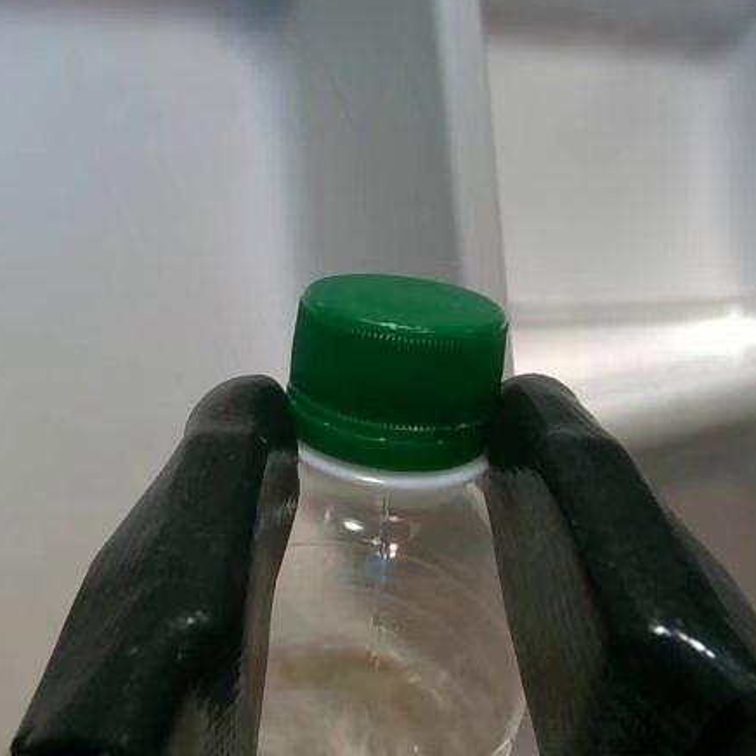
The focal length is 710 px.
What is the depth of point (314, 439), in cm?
9.1
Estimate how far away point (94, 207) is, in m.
0.159
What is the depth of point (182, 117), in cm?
16.6
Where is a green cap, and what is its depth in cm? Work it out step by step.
Location: (397, 368)
Edges: (292, 361), (500, 386)
Apparent size = √((500 - 292)² + (386 - 361)²) = 209 px
True size ≈ 2.7 cm
Depth = focal length × true size / apparent size = 710 × 2.7 / 209 = 9.2 cm
